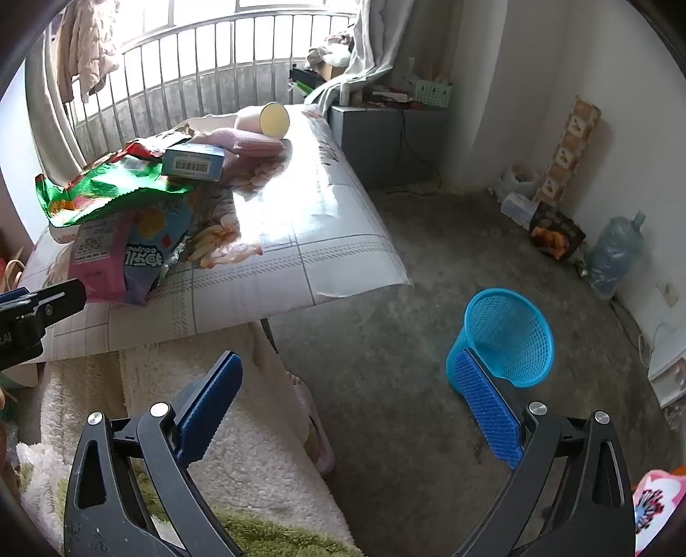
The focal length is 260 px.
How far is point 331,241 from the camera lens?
24.3 cm

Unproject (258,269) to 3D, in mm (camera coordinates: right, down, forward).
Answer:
(-78, -11, 215)

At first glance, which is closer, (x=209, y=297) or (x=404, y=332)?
(x=209, y=297)

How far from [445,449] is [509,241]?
932 millimetres

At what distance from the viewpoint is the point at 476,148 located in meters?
1.093

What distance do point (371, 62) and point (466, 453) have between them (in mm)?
1449

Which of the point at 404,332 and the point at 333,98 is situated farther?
the point at 333,98

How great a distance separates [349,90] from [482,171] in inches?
32.52

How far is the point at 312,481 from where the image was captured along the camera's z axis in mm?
152

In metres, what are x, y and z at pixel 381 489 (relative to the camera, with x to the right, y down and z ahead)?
(0.070, 0.467, 0.460)

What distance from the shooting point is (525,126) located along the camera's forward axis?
3.438 feet

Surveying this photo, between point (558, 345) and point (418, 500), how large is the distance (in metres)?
0.708

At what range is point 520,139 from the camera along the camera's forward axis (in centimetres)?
111.6

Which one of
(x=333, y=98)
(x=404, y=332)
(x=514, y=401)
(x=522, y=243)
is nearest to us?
(x=514, y=401)

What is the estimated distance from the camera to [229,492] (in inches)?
4.67

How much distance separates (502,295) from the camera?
0.577 m

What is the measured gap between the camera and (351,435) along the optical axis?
541 millimetres
